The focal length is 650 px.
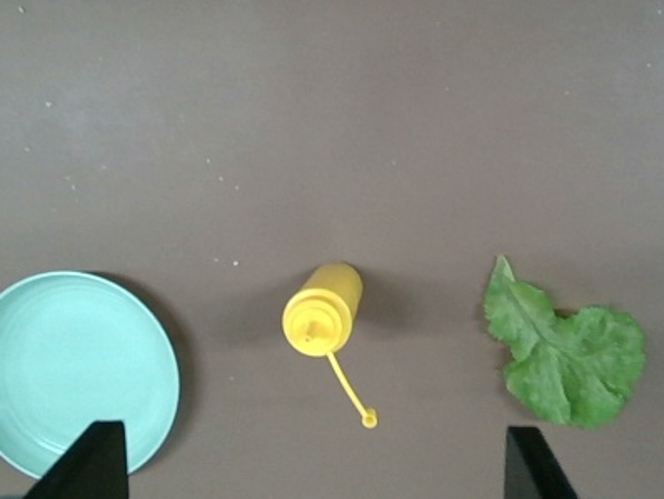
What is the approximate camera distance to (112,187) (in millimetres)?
594

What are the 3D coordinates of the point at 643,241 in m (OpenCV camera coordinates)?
(0.272, -0.007, 0.550)

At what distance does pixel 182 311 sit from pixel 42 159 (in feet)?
0.620

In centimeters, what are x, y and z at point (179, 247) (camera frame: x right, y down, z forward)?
(-13.8, -0.2, 59.5)

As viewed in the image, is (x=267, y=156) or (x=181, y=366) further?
(x=181, y=366)

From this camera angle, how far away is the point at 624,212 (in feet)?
1.800

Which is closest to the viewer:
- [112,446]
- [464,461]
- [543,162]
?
[112,446]

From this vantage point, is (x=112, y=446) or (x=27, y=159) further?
(x=27, y=159)

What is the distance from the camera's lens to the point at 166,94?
576 millimetres

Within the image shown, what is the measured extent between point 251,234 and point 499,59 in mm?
268

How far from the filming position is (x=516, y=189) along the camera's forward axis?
556mm

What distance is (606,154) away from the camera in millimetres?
543

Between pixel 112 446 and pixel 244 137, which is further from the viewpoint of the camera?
pixel 244 137

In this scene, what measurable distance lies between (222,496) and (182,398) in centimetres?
10.1

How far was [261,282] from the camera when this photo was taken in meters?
0.592

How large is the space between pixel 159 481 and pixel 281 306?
207mm

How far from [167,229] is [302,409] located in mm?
206

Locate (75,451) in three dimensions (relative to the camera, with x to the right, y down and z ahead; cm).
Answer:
(-5.3, 4.1, 13.8)

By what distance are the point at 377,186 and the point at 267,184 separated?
0.322 ft

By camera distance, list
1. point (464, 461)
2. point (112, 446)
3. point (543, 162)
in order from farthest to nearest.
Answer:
point (464, 461) > point (543, 162) > point (112, 446)

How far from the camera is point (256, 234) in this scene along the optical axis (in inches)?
23.06

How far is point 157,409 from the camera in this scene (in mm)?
608

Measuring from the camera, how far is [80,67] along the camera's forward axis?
58.1 centimetres
